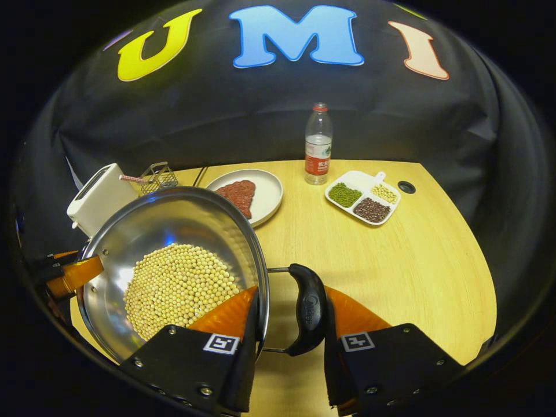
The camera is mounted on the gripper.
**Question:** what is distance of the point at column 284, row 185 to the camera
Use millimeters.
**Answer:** 476 millimeters

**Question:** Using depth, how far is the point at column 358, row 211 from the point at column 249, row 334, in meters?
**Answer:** 0.352 meters

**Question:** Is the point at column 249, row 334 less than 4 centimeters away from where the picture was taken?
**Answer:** no

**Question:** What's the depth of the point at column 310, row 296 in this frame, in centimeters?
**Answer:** 10.3 centimeters

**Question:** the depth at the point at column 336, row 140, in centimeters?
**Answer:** 48.7 centimeters

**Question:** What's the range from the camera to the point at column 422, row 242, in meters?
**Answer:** 0.289 meters

